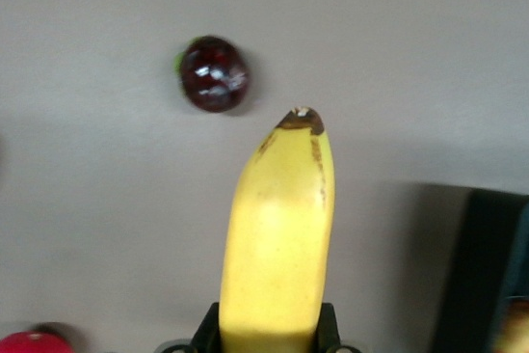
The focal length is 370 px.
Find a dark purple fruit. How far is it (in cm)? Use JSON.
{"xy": [212, 69], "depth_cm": 29.3}
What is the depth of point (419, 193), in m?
0.37
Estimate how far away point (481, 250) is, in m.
0.32
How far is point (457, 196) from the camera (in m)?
0.37
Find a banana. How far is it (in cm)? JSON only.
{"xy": [273, 285], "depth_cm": 12.6}
